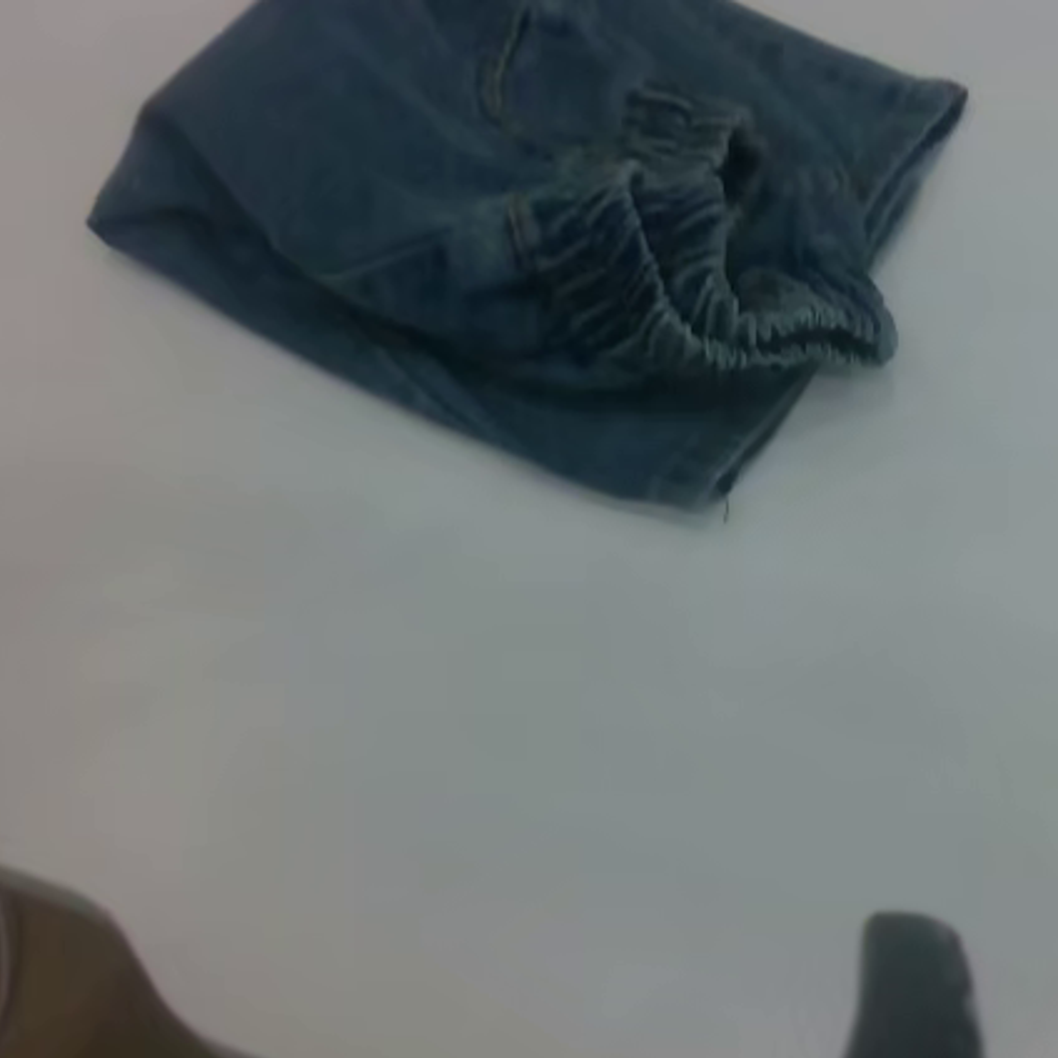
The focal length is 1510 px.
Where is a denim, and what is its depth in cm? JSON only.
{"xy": [580, 230], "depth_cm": 48.3}
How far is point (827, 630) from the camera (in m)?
0.48
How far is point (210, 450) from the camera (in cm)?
52.3
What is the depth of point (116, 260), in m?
0.57
